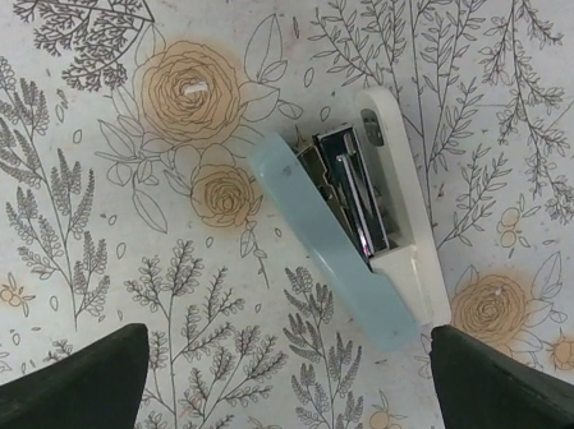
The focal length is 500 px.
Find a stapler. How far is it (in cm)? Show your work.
Location: (347, 193)
Endpoints: (323, 133), (420, 332)
Apparent size = √((420 - 323)² + (332 - 133)²) = 221 px
Real size ≈ 9.2 cm
Distance = focal length × real size / apparent size = 500 × 9.2 / 221 = 20.8 cm
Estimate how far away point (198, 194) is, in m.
0.208
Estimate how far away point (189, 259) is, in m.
0.216
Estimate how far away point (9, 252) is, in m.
0.203
